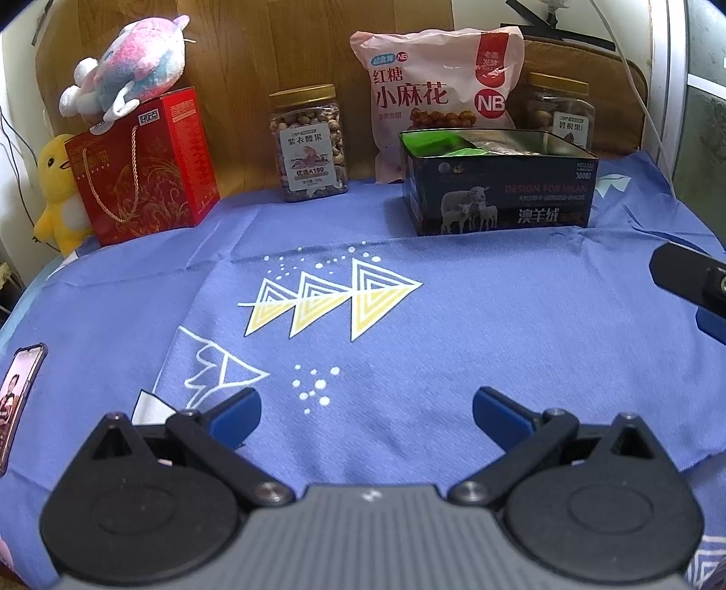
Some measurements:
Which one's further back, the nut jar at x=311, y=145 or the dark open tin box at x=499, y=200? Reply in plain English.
Looking at the nut jar at x=311, y=145 and the dark open tin box at x=499, y=200, the one further back is the nut jar.

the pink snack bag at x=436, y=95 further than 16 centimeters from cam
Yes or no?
yes

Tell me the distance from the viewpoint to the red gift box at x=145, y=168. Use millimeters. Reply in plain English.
The camera sees the red gift box at x=145, y=168 at a depth of 355 millimeters.

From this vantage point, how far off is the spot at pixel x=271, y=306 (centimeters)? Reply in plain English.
Along the camera's viewing axis, the spot at pixel x=271, y=306 is 27 centimeters out.

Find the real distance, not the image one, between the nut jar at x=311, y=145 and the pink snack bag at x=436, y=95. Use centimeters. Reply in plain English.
The segment joining the nut jar at x=311, y=145 and the pink snack bag at x=436, y=95 has a length of 18 centimeters.

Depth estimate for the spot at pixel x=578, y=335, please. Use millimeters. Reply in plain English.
Seen from the camera, the spot at pixel x=578, y=335 lies at a depth of 212 millimeters.

